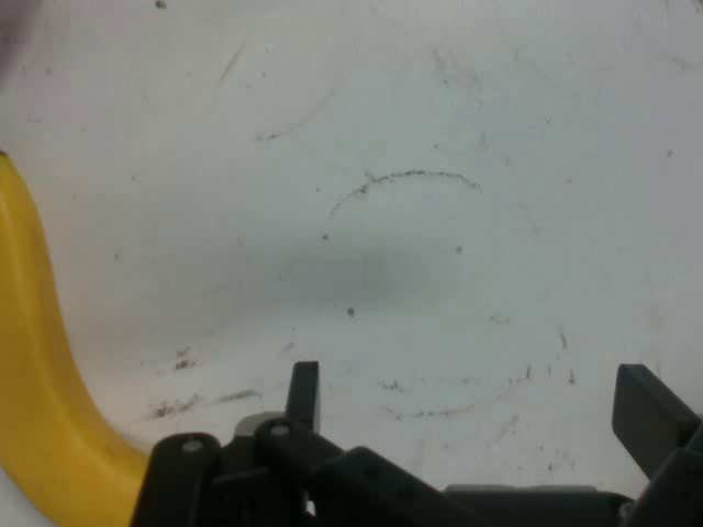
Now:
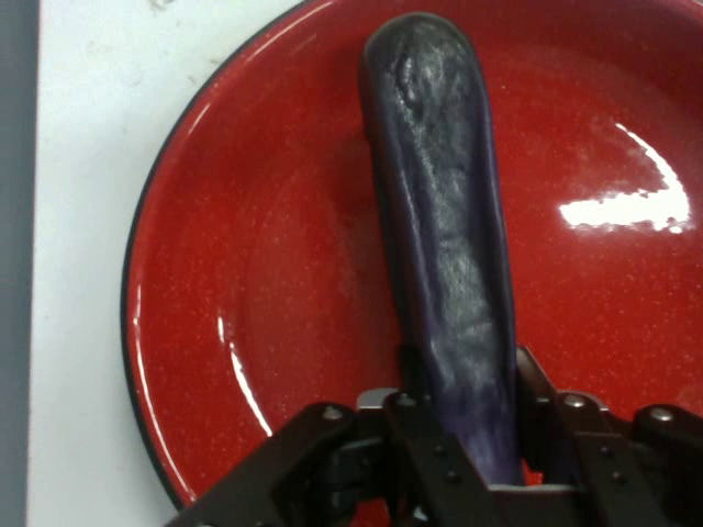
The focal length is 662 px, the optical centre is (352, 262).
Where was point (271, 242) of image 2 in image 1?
out of view
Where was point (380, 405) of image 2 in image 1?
on the gripper
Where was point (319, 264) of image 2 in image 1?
out of view
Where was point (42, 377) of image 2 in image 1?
out of view
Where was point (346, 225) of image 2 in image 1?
out of view
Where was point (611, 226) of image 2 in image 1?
out of view
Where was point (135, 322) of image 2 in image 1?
out of view
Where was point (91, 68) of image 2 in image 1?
out of view
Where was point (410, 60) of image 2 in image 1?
out of view
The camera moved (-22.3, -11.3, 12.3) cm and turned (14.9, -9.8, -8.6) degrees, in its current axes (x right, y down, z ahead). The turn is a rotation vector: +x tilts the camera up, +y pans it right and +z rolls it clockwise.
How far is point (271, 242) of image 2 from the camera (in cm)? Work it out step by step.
In image 1: out of view, so can't triangulate
Depth ~ 26.1 cm
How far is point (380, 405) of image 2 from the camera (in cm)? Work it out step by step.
In image 1: it moves with the camera, so can't triangulate
Depth ~ 14.7 cm
